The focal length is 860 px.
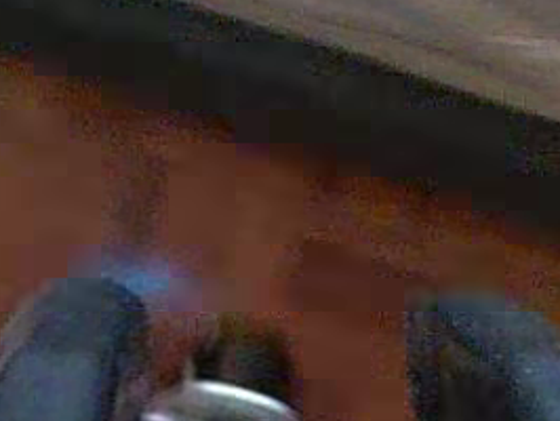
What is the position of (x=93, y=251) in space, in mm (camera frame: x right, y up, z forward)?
(-150, -33, 657)

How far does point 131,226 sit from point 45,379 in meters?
0.601

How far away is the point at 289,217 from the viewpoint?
2.193ft

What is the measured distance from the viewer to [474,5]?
35.1 cm

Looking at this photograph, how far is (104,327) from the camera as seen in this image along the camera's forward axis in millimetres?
78

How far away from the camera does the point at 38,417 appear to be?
0.208ft

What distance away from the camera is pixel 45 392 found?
0.066 metres

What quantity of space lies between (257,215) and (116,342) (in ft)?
1.938

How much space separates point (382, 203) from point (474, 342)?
1.951 feet

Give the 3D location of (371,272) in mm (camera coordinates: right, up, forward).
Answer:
(70, -51, 674)

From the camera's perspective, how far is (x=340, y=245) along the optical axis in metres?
0.672

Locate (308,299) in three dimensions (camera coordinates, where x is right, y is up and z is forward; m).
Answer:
(0.020, -0.072, 0.669)

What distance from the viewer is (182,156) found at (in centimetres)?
66.5

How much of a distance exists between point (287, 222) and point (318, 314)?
0.256 ft

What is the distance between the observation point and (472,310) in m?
0.091

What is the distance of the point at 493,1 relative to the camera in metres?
0.346
